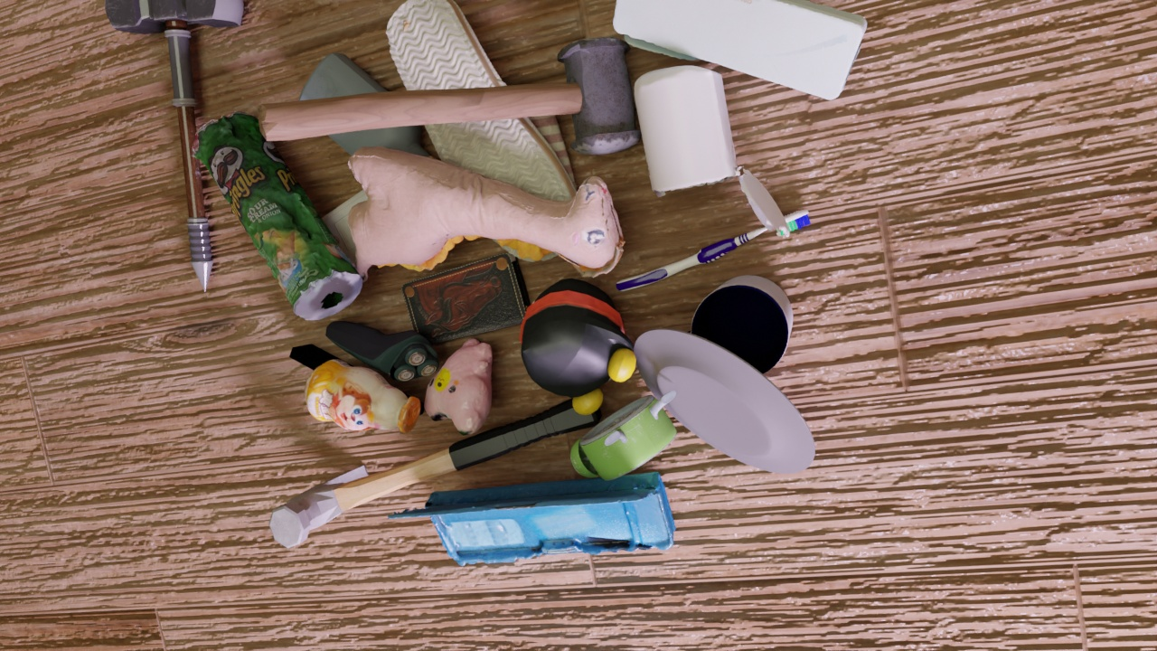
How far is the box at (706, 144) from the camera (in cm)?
70.8
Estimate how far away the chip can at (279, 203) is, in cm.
82.1
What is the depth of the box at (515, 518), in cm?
77.1
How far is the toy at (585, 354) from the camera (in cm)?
75.8
